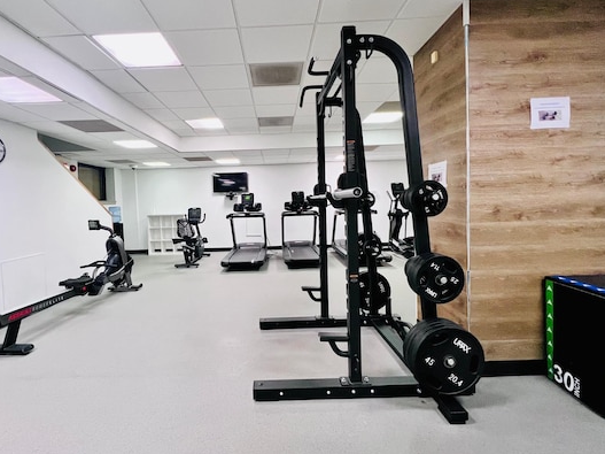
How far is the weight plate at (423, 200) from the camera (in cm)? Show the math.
Edges: (399, 199), (448, 199)
Physical size ≈ 32.4 cm
Size in the image = 448 - 399 = 49 px
Focal length ≈ 300 px
Distance from the camera = focal length × physical size / size in the image = 300 × 32.4 / 49 = 198.4 cm
